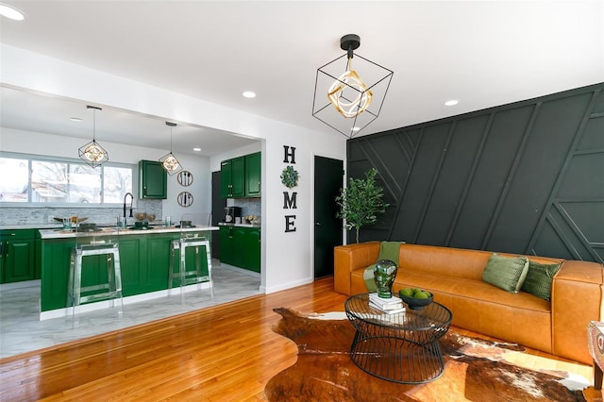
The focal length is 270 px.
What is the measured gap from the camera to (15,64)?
233 centimetres

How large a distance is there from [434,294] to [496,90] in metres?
2.49

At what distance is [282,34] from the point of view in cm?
215

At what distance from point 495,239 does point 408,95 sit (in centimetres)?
227

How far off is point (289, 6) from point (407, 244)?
353 centimetres

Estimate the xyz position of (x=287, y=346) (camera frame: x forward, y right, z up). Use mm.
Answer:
(2494, -135, -1345)

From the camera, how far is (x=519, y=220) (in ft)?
11.4

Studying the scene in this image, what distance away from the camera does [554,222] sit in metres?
3.22

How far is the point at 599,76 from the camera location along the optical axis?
283cm

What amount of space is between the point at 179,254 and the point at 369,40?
3.71 m

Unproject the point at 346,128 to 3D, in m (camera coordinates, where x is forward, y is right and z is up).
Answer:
(4.71, 0.78, 1.26)

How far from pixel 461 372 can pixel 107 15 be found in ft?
12.3

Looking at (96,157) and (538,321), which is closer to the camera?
(538,321)

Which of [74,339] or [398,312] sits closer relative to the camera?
[398,312]

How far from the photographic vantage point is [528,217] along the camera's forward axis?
3.40 meters

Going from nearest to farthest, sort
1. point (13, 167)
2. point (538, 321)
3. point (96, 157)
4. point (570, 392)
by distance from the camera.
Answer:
point (570, 392)
point (538, 321)
point (96, 157)
point (13, 167)

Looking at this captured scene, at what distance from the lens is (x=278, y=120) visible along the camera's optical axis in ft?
14.1

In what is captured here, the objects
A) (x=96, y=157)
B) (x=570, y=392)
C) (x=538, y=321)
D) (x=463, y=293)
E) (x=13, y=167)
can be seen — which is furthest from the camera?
(x=13, y=167)

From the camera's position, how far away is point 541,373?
209cm

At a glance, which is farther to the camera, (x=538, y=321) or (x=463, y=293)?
(x=463, y=293)

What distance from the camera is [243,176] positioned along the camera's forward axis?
5516 millimetres

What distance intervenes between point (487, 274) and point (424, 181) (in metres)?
1.71

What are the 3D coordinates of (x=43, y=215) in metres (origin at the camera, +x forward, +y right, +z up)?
(5.01, -4.78, -0.27)
